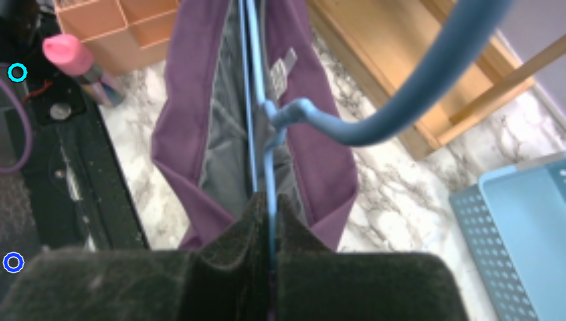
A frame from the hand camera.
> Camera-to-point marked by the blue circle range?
about 38.8cm
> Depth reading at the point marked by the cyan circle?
about 46.4cm
